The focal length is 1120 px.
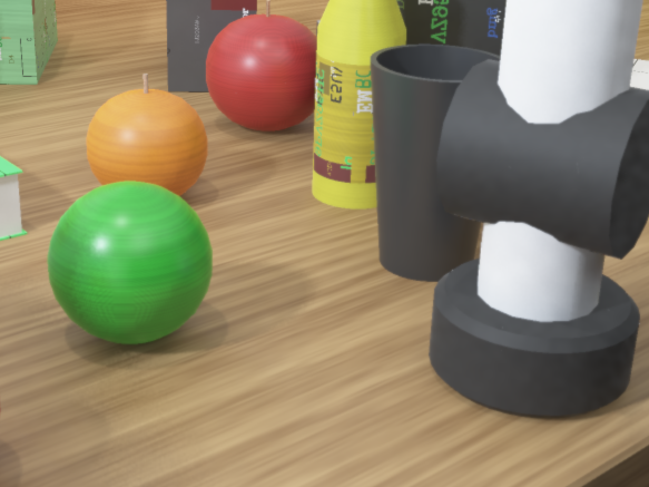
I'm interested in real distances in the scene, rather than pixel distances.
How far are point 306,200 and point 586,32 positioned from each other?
0.874 feet

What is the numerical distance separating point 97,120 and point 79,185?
0.185ft

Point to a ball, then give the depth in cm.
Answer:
(129, 262), 43.2 cm

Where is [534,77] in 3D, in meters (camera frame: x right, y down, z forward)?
(0.074, -0.058, 0.392)

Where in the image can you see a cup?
(412, 155)

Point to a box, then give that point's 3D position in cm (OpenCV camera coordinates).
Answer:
[203, 12], at (-8.4, -16.0, 77.9)

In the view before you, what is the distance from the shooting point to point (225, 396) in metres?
0.436

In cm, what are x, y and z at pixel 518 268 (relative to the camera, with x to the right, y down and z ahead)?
(7.3, 0.9, 42.1)

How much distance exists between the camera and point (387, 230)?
1.748 feet

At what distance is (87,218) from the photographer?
0.439 meters

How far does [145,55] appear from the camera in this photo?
89.0 centimetres

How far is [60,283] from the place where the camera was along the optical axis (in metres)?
0.443

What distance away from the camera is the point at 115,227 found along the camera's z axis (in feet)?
1.424

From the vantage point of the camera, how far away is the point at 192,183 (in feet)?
1.974

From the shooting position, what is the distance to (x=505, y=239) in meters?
0.421
